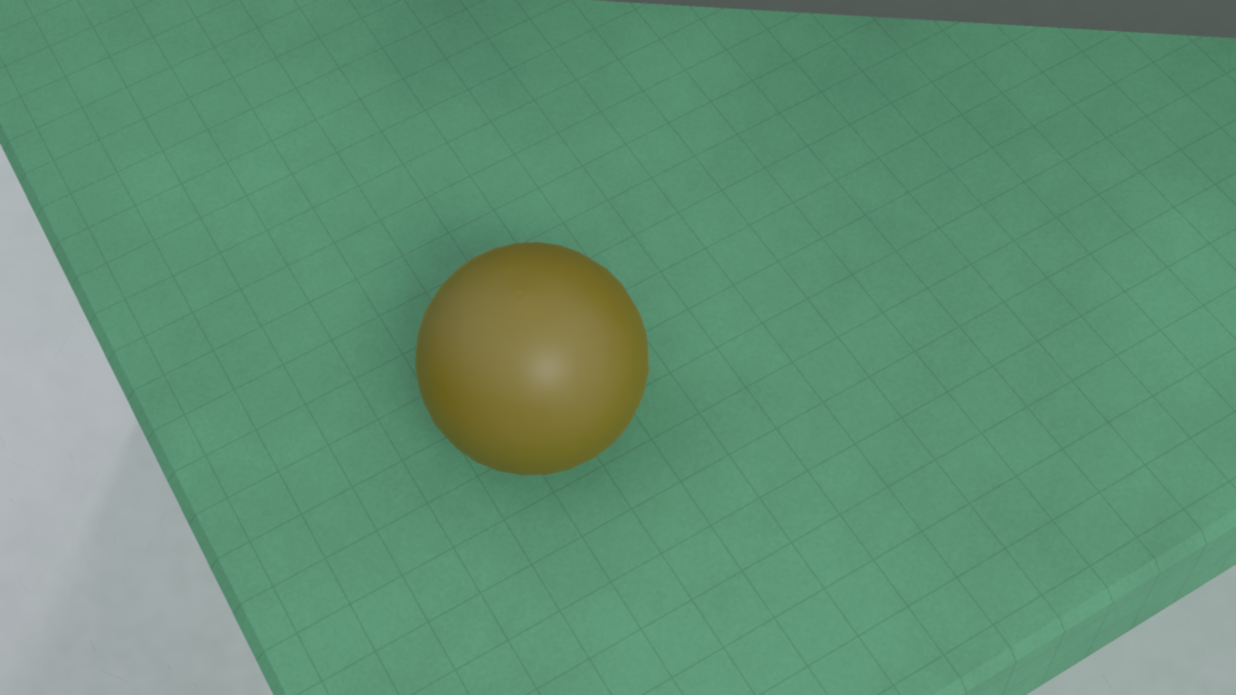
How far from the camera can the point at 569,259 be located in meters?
0.28

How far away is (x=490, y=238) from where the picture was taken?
0.32 metres

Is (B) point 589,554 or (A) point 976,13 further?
(A) point 976,13

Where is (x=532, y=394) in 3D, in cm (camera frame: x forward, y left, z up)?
(26.7, 1.4, -0.7)

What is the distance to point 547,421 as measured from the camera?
0.882 ft

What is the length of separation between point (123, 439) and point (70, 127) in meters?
1.03

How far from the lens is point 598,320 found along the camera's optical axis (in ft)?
0.89

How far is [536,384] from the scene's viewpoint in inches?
10.48

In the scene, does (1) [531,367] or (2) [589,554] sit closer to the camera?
(1) [531,367]

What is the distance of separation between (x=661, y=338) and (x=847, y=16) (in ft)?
0.28

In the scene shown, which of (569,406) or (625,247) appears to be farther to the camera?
(625,247)

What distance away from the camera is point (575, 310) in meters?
0.27

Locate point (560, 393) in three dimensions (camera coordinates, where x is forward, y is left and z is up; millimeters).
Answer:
(267, 9, -7)

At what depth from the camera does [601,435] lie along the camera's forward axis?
27.6cm

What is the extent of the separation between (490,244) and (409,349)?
0.03 meters

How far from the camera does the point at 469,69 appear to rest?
34.7 centimetres

